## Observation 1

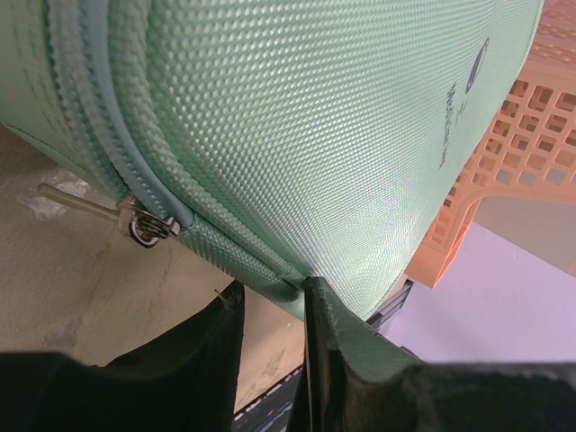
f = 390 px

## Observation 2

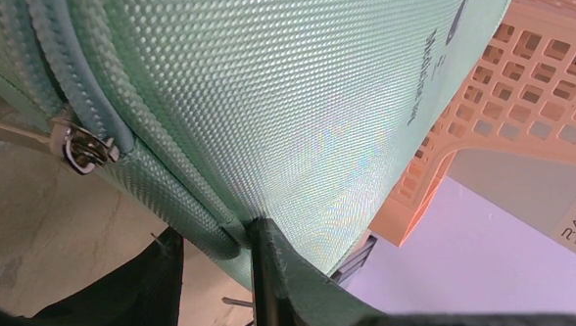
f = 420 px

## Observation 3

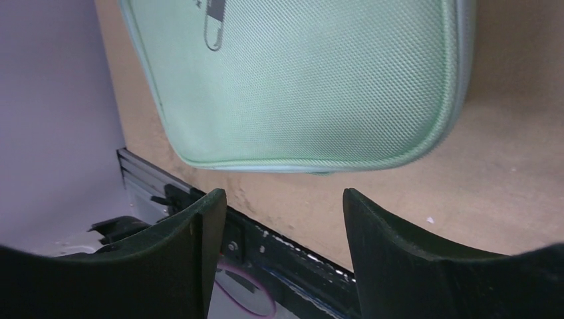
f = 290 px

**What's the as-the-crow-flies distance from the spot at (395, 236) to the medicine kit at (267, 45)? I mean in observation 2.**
48.6 cm

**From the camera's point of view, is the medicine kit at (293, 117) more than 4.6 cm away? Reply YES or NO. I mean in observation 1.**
YES

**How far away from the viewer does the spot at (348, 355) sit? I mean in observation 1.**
7.5 cm

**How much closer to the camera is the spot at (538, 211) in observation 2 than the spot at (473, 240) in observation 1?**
33.4 cm

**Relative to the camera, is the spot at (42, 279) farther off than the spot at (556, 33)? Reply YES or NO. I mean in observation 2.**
NO

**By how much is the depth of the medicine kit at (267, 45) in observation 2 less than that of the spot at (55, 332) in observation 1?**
7.6 cm

